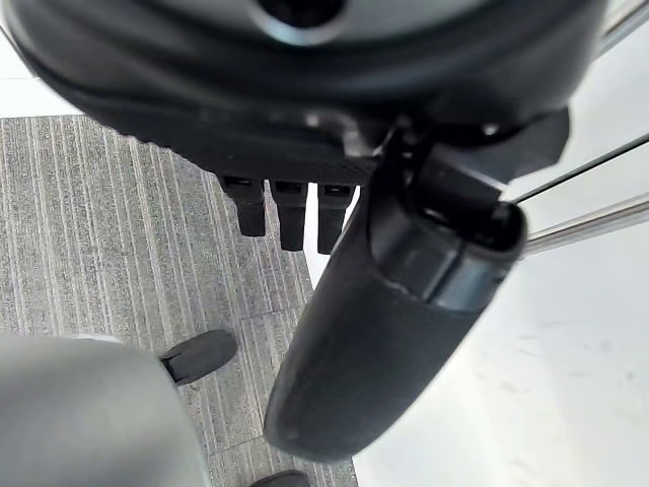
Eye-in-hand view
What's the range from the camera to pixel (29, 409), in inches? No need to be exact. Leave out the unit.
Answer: 5
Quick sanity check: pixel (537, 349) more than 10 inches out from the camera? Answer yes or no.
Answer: No
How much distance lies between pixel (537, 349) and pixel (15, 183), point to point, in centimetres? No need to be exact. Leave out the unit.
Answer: 78
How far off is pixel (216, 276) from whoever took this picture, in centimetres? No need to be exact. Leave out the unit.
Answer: 61
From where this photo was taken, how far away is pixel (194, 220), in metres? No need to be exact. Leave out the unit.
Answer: 0.61
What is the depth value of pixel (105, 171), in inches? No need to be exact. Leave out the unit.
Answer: 23
